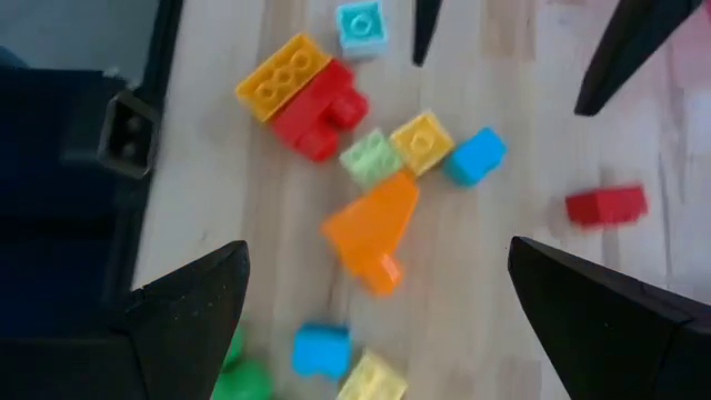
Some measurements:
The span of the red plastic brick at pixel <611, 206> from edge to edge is 0.9 inches.
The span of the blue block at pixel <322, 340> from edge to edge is 1.3 inches.
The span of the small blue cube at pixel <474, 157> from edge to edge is 0.9 inches.
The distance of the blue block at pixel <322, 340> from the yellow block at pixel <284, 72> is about 6.9 inches.
